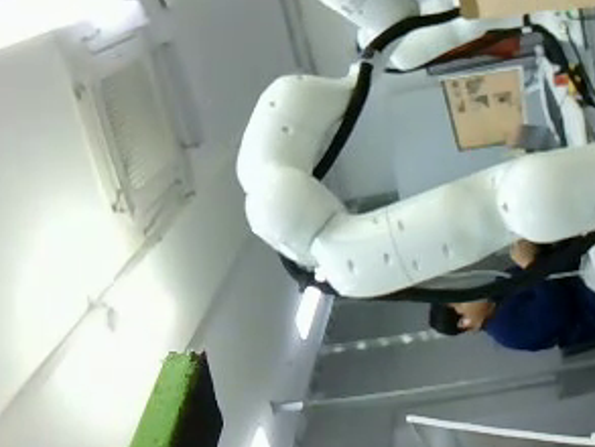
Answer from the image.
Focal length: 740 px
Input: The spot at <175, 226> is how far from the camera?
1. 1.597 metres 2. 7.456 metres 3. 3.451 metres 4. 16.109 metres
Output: 3
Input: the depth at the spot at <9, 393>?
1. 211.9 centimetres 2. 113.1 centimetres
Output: 1
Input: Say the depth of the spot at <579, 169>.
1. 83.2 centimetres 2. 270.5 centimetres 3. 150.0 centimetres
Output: 1
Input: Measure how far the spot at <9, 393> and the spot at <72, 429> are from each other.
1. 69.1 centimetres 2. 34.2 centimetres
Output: 2
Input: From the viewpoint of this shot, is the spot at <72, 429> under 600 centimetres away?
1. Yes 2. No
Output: 1
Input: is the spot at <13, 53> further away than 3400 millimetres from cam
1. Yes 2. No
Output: 2
